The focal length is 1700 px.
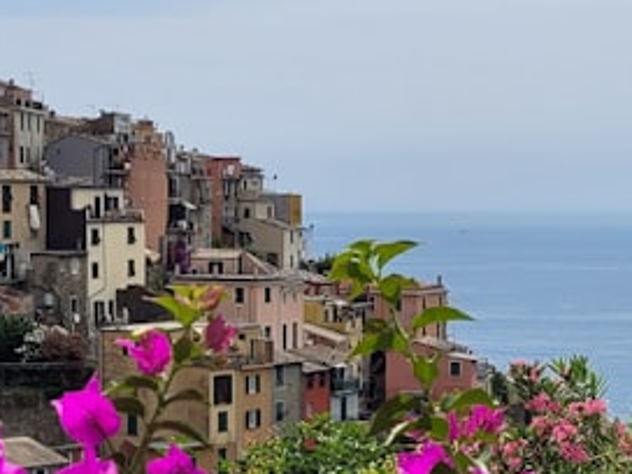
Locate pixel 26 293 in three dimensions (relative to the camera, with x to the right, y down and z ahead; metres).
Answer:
(-10.09, 1.99, 58.80)

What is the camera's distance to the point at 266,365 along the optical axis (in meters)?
37.1

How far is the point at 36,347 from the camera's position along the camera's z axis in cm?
5206

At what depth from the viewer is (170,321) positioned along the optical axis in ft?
4.16

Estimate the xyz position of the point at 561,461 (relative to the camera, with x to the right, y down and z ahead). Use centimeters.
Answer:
(99, 91, 684)

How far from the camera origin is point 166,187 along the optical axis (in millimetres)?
68036

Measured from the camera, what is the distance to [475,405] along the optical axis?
1460 mm

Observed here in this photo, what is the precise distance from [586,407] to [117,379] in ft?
19.8

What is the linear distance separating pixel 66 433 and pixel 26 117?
7066 cm

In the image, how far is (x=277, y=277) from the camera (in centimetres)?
5400

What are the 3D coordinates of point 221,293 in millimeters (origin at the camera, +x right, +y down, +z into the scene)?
(-73, 44, 1304)

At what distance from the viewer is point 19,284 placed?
59.1 meters

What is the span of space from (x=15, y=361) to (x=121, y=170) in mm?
17905

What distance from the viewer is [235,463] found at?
9797mm

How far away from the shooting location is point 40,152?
70.6 metres

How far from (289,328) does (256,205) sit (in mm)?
24318
